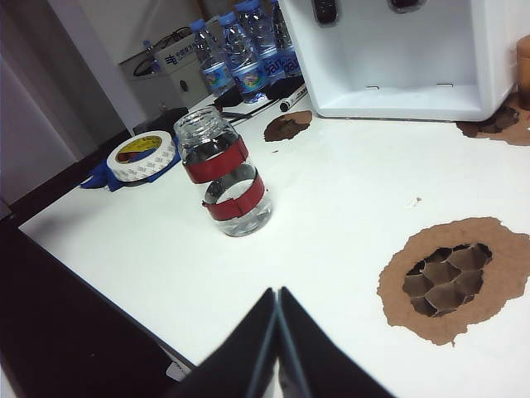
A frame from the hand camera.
Mirror this picture across its horizontal midline: is the tape roll at (129, 163) now right or left of centre?
=> left
If the arm must approach the tape roll at (129, 163) from the side without crossing over the bottle at (245, 65) in the image, should it come from the right or left?
=> left
